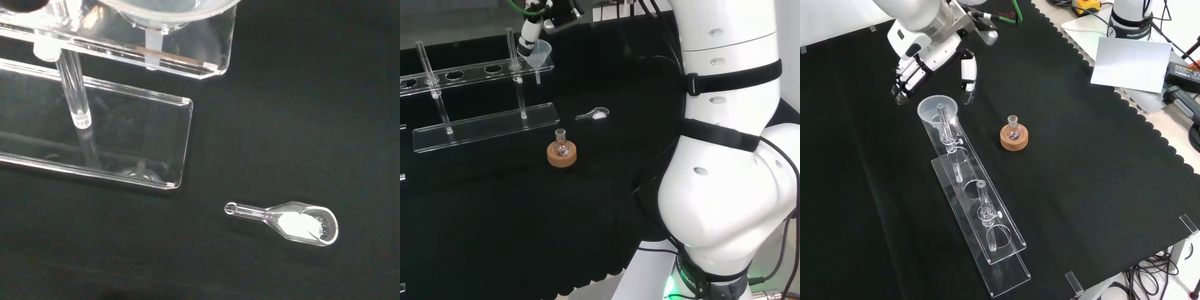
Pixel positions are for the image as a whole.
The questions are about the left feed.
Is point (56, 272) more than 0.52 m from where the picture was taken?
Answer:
Nope.
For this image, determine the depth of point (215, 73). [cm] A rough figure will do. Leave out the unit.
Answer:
19
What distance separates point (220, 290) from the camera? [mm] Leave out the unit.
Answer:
331
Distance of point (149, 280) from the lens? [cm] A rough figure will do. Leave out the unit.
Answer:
32
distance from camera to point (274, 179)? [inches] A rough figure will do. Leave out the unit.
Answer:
15
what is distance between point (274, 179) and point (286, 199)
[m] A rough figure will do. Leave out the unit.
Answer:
0.02
